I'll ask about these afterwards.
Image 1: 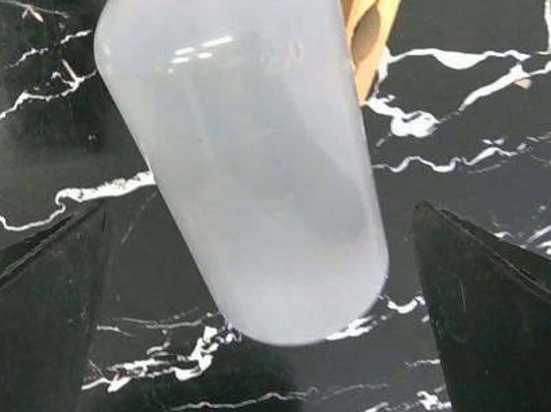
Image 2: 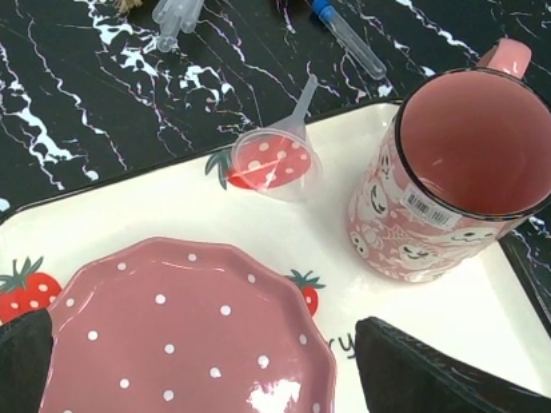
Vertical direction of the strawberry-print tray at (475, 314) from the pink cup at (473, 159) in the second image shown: down
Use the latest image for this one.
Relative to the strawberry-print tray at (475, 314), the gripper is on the left.
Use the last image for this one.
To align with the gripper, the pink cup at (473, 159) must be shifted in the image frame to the left.
